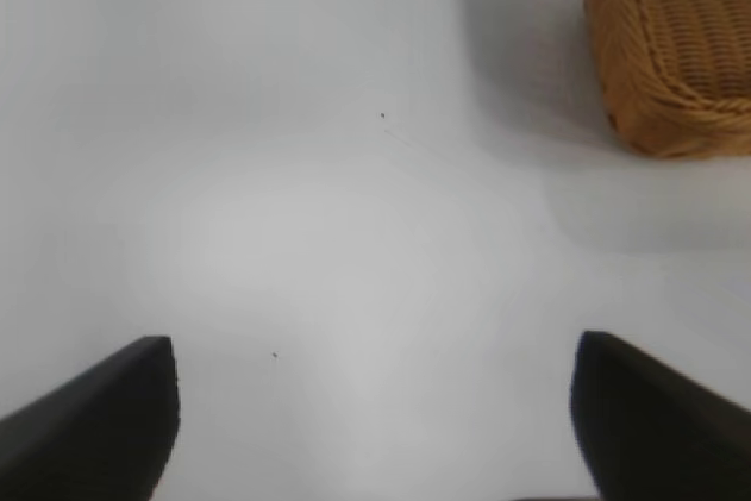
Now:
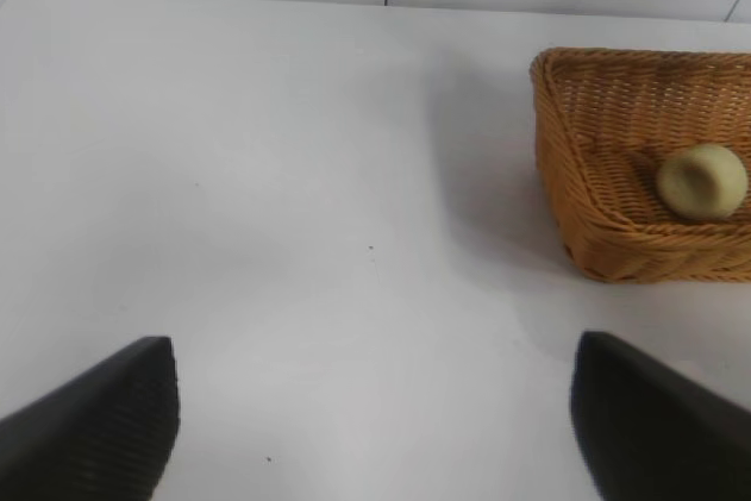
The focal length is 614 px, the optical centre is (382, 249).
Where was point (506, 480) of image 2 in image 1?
[523, 378]
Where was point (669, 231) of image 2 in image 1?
[743, 108]
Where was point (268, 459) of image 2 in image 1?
[273, 355]
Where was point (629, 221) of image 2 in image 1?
[696, 96]
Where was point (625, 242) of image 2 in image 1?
[688, 121]
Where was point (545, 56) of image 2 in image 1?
out of view
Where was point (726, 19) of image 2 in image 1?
out of view
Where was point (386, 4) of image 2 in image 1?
out of view
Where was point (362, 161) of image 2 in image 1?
[373, 1]
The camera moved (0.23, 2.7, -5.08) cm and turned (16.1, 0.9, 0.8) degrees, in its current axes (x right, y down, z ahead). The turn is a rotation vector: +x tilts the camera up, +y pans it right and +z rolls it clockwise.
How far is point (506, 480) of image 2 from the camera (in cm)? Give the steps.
Match in image 1: (523, 378)
Lens distortion: small
With the camera's turn undone = (523, 378) rotated by (-16.1, -0.9, -0.8) degrees = (531, 572)
Shift in y = 572 - 480 = 92 px
Pixels from centre = 572 - 249 = 323 px
Depth = (focal length × move down - pixels from centre × move ahead) / shift = (614 × 2.7 - 323 × (-5.08)) / 92 = (1657.8 - (-1640.84)) / 92 = 3298.64 / 92 = 35.9 cm
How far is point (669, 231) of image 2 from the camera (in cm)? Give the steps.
Match in image 1: (743, 108)
Lens distortion: small
With the camera's turn undone = (743, 108) rotated by (-16.1, -0.9, -0.8) degrees = (721, 279)
Shift in x = 721 - 669 = 52 px
Pixels from centre = 721 - 382 = 339 px
Depth = (focal length × move right - pixels from centre × move ahead) / shift = (614 × 0.23 - 339 × (-5.08)) / 52 = (141.22 - (-1722.12)) / 52 = 1863.34 / 52 = 35.8 cm
